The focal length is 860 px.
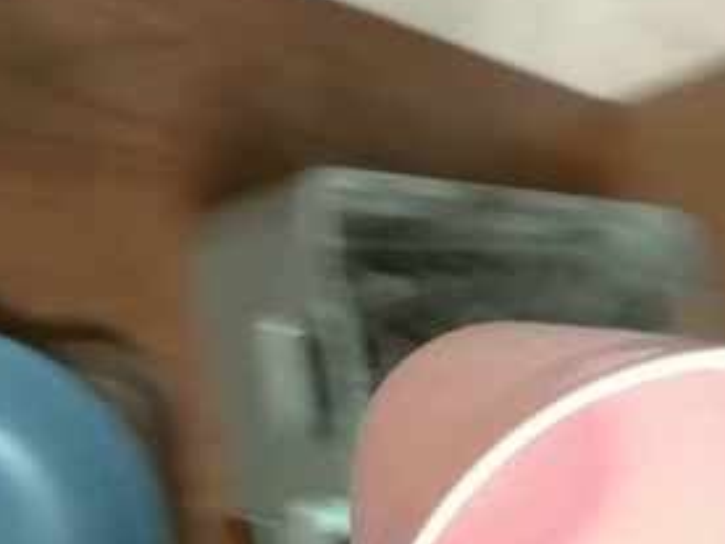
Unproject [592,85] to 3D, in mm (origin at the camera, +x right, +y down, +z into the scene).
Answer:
(236, -190, 902)

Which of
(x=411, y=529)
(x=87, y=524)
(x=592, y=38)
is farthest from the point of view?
(x=592, y=38)

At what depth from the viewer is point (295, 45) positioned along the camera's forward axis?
596mm

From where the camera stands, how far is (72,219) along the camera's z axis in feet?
1.428

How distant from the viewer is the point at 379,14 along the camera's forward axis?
2.216 ft

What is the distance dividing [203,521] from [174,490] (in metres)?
0.026

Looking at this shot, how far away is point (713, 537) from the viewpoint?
126 mm

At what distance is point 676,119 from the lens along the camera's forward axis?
3.010ft

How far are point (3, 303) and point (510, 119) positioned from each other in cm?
53.1

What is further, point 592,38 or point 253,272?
point 592,38

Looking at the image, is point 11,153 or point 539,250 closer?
point 11,153

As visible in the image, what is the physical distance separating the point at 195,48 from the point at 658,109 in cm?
58.1

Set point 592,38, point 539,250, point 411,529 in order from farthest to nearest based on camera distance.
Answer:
point 592,38 → point 539,250 → point 411,529

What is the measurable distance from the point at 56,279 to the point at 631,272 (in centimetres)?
56.3

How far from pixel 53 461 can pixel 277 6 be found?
350 millimetres

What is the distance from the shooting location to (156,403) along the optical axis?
0.443 metres

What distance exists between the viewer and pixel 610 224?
758mm

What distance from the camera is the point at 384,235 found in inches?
22.77

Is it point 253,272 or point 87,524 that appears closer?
point 87,524

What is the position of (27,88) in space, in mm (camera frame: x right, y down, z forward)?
(-168, -91, 434)

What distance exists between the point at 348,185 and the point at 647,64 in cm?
53.2

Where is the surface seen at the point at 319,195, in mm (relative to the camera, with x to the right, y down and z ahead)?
(-22, -37, 431)

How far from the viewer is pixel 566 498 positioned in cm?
14.4
